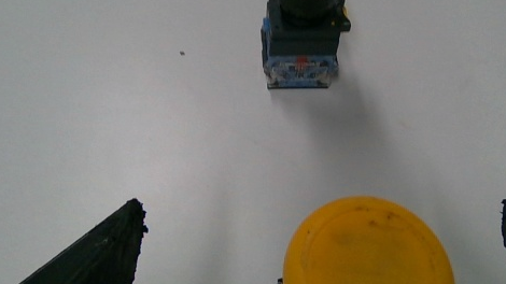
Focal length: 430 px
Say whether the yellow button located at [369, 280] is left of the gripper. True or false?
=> false
